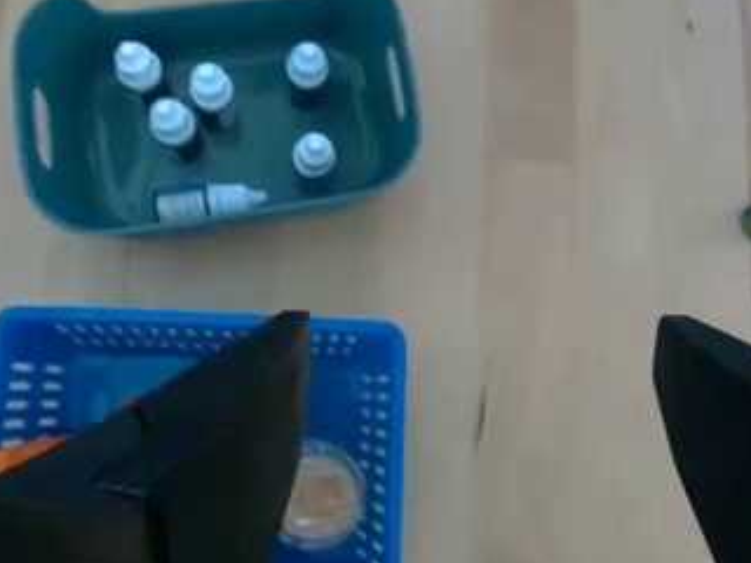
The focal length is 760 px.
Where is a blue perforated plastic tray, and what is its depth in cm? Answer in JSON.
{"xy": [367, 430], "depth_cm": 31.8}
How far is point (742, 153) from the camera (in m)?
0.397
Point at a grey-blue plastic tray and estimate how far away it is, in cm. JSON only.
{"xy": [66, 170], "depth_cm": 31.9}
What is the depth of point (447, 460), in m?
0.341
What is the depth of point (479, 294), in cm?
36.0
